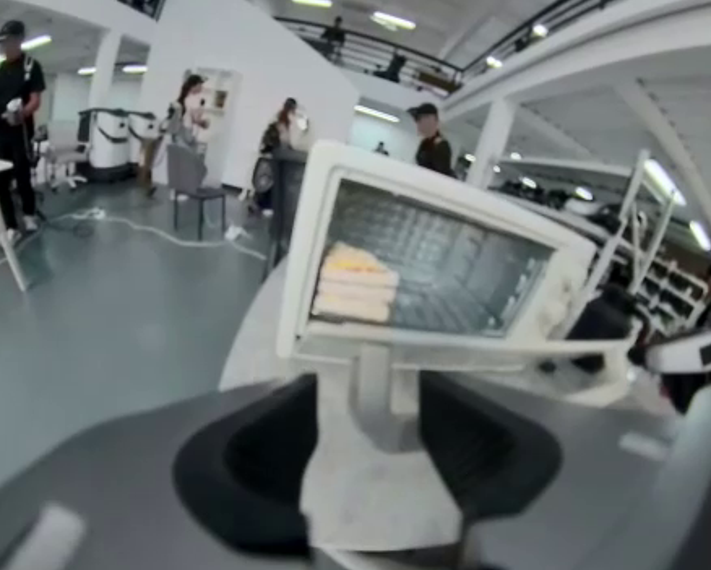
How far away does the surface at [575, 252] sit from the point where this was shot (cm)? Format: JSON
Answer:
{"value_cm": 27.5}
How far is the surface at [476, 275] from me, looking through this camera (cm)? Format: JSON
Answer:
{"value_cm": 45.5}
Measure the straight-line distance from the surface at [476, 275] to the surface at [237, 41]. Give it in cm. Format: JSON
Answer:
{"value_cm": 456.8}
Less than 120 centimeters between the lens and the surface at [237, 41]? Format: JSON
Answer:
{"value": false}
